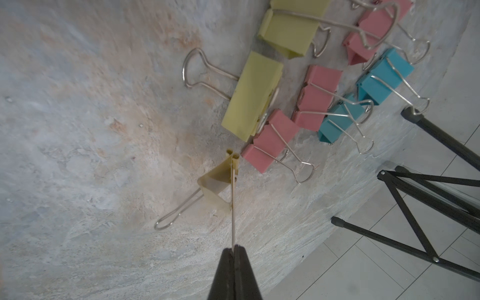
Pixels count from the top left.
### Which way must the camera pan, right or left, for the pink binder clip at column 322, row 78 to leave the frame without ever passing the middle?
left

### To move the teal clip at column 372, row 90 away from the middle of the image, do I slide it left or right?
right

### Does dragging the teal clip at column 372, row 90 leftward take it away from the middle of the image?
no

